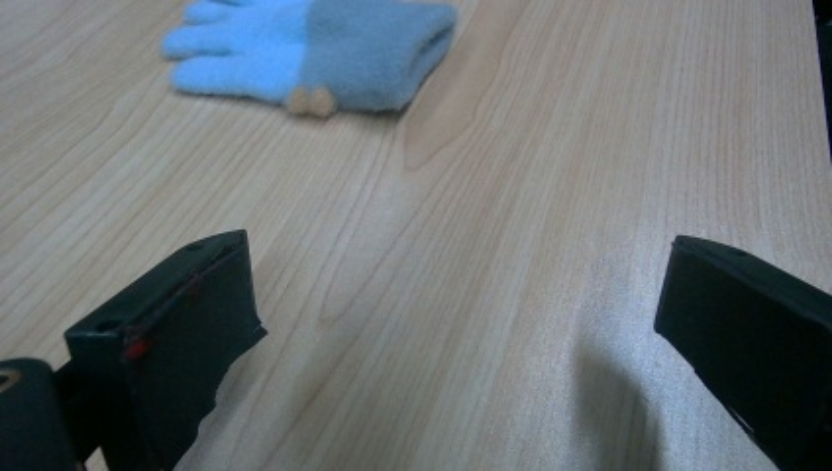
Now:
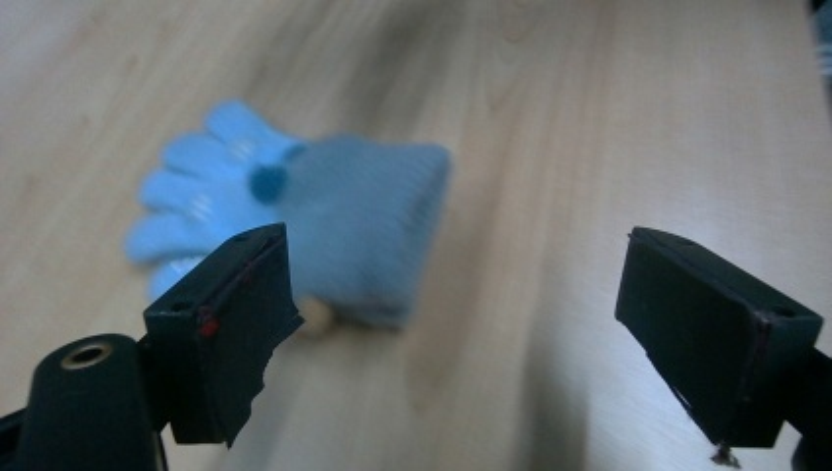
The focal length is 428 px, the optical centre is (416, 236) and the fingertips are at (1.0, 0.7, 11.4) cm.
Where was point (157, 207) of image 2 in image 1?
[195, 21]
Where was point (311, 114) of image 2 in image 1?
out of view
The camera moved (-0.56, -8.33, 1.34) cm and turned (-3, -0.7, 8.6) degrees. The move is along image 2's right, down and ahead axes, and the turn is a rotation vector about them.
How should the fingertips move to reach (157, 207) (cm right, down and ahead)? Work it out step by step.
Same point in image 1: (195, 21)
Lens distortion: small
Corrected for the turn = (195, 21) rotated by (3, 0.7, -8.6) degrees = (164, 30)
Parallax in y = 30 - 207 = -177 px
Pixels from centre = 30 - 236 = -206 px
Depth = (focal length × move down - pixels from centre × move ahead) / parallax = (428 × (-8.33) - (-206) × 1.34) / (-177) = (-3565.24 - (-276.04)) / (-177) = -3289.2 / (-177) = 18.6 cm
Right of the camera = (x - centre x) × depth / focal length = (157 - 416) × 18.6 / 428 = -11.3 cm
Down from the camera = (y - centre y) × depth / focal length = (207 - 236) × 18.6 / 428 = -1.3 cm
Offset = (right, down, depth) - fingertips = (-11.3, -1.3, 18.6) - (1.0, 0.7, 11.4) = (-12.3, -2.0, 7.2) cm
Would closing now pinch that exact spot? no
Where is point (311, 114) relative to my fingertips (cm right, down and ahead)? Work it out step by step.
Same point in image 1: out of view, so can't triangulate
Depth ≈ 20.6 cm
Right of the camera = (x - centre x) × depth / focal length = (311 - 416) × 20.6 / 428 = -5.1 cm
Down from the camera = (y - centre y) × depth / focal length = (114 - 236) × 20.6 / 428 = -5.9 cm
Offset = (right, down, depth) - fingertips = (-5.1, -5.9, 20.6) - (1.0, 0.7, 11.4) = (-6.1, -6.6, 9.2) cm
Would closing now pinch that exact spot? no
